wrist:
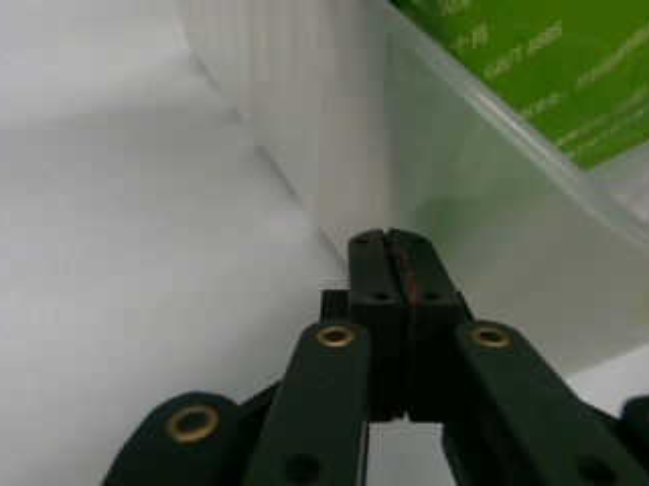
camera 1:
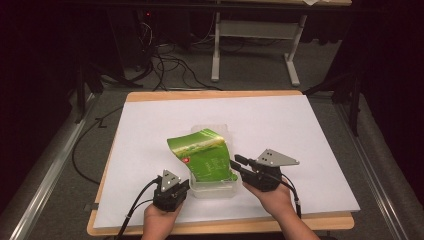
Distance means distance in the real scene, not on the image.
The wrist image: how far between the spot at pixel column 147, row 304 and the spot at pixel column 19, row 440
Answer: 46 mm
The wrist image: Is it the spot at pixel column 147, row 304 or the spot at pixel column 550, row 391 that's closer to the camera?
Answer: the spot at pixel column 550, row 391
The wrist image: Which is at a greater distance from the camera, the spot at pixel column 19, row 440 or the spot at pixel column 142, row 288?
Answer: the spot at pixel column 142, row 288
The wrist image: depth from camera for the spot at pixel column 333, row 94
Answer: 99 mm
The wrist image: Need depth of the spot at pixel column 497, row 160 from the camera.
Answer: 73 mm
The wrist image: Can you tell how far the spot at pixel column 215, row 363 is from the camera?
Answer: 130 mm
